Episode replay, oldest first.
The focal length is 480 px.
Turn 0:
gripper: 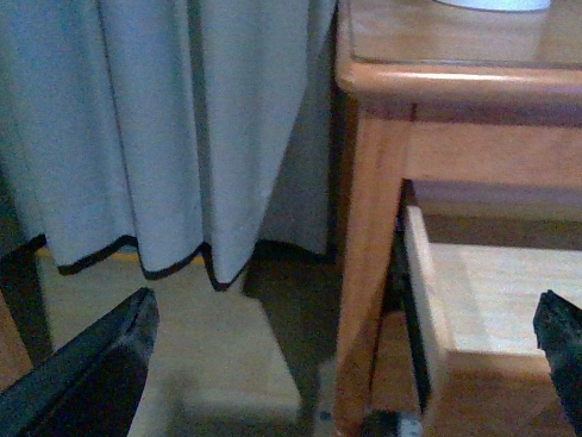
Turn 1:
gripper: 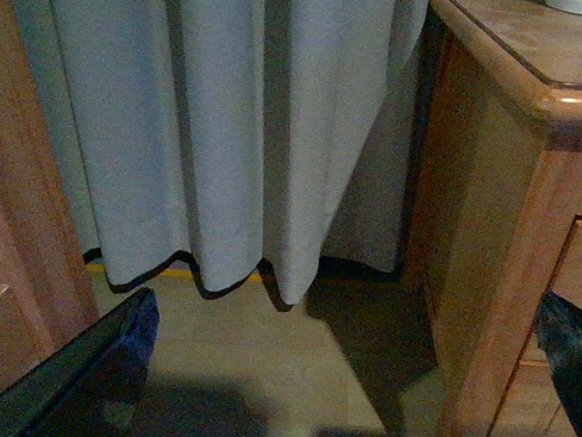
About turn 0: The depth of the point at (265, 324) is 80.7 centimeters.
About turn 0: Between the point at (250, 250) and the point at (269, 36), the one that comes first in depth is the point at (269, 36).
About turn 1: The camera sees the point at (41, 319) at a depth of 34.4 centimeters.
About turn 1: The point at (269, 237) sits 83.6 centimeters from the camera.
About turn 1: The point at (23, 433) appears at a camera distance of 6.4 centimeters.
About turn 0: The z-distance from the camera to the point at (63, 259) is 83.3 centimeters.
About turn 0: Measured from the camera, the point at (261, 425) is 65.6 centimeters away.
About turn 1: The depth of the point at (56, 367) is 7.6 centimeters.
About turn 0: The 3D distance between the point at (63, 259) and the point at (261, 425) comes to 45.0 centimeters.
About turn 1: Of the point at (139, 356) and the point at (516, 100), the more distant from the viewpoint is the point at (516, 100).
